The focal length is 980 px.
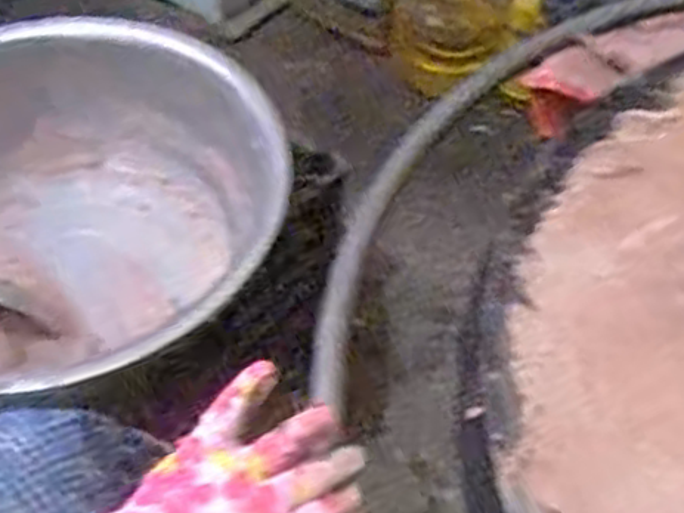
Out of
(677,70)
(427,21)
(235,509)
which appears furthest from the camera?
(427,21)

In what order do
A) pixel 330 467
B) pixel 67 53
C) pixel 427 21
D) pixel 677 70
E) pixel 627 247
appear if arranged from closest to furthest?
pixel 330 467, pixel 627 247, pixel 677 70, pixel 67 53, pixel 427 21

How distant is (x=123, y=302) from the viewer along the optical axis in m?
0.977

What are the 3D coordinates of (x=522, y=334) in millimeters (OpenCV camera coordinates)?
(99, 43, 541)

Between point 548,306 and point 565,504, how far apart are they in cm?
11.3

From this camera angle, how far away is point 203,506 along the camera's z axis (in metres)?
0.446

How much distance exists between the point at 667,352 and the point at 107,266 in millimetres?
580

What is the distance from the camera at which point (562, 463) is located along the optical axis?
50.1 centimetres

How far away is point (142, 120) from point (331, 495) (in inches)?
23.47

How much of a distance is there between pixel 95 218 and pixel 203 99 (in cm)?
16.3

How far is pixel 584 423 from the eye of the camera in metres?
0.514

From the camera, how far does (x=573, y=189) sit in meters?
0.600

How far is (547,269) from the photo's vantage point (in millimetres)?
564

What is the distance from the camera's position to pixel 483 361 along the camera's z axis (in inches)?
21.17

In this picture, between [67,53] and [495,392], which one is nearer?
[495,392]

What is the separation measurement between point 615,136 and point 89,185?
58.1cm

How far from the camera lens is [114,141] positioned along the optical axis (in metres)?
1.001

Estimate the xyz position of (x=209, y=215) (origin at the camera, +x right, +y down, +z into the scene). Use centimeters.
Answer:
(-13.3, -4.2, 97.7)

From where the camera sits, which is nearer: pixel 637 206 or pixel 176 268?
pixel 637 206

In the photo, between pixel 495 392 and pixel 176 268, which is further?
pixel 176 268

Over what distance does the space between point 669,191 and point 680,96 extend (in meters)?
0.090

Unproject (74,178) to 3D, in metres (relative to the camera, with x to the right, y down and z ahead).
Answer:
(-0.275, -0.081, 1.004)

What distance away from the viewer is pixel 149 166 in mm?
1014
